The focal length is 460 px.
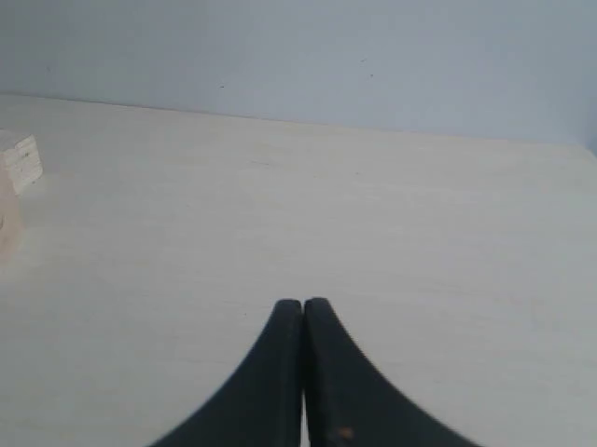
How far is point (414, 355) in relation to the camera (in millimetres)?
336

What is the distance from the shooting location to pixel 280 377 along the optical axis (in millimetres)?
80

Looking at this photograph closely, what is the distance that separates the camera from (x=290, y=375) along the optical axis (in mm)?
81

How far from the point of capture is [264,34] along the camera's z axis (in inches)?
24.21

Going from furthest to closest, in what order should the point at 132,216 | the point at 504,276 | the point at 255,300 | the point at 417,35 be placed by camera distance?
the point at 417,35, the point at 132,216, the point at 504,276, the point at 255,300

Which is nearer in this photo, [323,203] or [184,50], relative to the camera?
[323,203]

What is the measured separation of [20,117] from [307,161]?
385 millimetres

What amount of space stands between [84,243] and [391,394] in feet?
1.294

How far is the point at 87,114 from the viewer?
2.119 ft

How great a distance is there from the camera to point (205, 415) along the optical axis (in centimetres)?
6.8

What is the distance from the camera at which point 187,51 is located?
0.632 meters

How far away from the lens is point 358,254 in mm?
432

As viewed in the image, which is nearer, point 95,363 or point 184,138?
point 95,363

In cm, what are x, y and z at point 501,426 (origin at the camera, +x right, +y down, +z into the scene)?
(12.9, 14.0, 29.4)

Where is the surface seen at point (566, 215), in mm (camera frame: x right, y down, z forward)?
(306, 11, 526)

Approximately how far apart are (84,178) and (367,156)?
34.5 cm

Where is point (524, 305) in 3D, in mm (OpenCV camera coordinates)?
(192, 85, 391)

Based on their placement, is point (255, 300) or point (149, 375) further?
point (255, 300)

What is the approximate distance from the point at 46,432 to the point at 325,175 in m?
0.381

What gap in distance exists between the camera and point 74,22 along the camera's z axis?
2.022ft

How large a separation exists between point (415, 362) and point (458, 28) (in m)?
0.452

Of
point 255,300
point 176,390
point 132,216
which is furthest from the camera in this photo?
point 132,216

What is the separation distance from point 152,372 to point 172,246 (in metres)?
0.136
